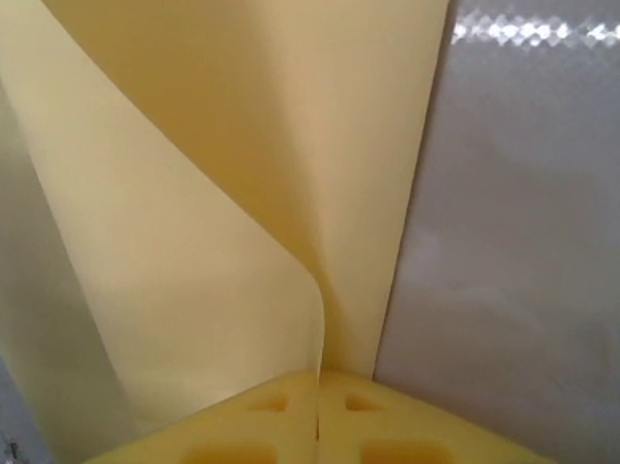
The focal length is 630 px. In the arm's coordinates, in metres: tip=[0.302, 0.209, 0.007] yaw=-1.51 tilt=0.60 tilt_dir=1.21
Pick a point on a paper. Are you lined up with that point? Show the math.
Paper: pixel (198, 47)
Where the gripper would land if lowered vertically: (327, 397)
Offset right in the image: about -0.015 m
Offset up in the image: about 0.052 m
Image right, in the arm's axes = (cos(yaw), sin(yaw)) = (cos(-1.51), sin(-1.51)) = (0.061, -0.998)
Image up, in the arm's axes = (-sin(yaw), cos(yaw)) = (0.998, 0.061)
Move = offset right * image right + offset up * image up = -0.015 * (0.061, -0.998) + 0.052 * (0.998, 0.061) = (0.051, 0.018) m
Target = tip + move = (0.302, 0.209) + (0.051, 0.018) = (0.353, 0.227) m
Distance to move = sqrt(0.051^2 + 0.018^2) = 0.054 m
Lined up (within 0.02 m)? 0.054 >= 0.02, so no
